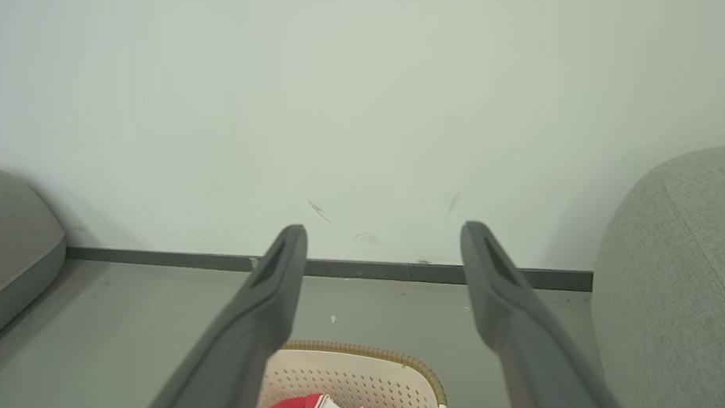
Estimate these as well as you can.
Query: Point [176, 70] is how far from point [690, 185]?
a. 1.225 metres
b. 0.390 metres
c. 0.220 metres
d. 0.692 metres
Result: d
Query: What's the z-distance of point [102, 260] from the camera?
a. 1.050 metres
b. 2.212 metres
Result: a
Query: Do you think point [702, 169] or point [176, 70] is closer to the camera?
a. point [702, 169]
b. point [176, 70]
Result: a
Query: please estimate depth for point [690, 185]
a. 0.504 metres
b. 0.768 metres
c. 0.217 metres
d. 0.331 metres
Result: d
Query: Report the depth value at point [700, 84].
a. 0.436 metres
b. 0.760 metres
c. 0.250 metres
Result: a
